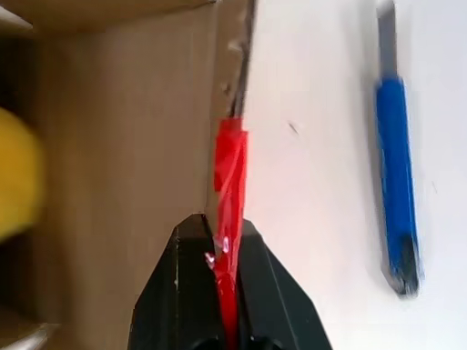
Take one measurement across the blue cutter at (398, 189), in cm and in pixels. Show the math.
Actual span ≈ 15.0 cm
Edges: (384, 7), (407, 294)
Span in pixels = √((407 - 384)² + (294 - 7)²) = 288 px
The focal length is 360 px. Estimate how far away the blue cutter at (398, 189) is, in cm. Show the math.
Distance from the camera = focal length × actual span / span in pixels = 360 × 15.0 / 288 = 18.8 cm
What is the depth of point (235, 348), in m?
0.062
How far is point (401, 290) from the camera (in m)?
0.189
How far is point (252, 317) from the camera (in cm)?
6.0
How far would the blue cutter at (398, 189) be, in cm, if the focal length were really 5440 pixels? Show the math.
Distance from the camera = focal length × actual span / span in pixels = 5440 × 15.0 / 288 = 283.3 cm
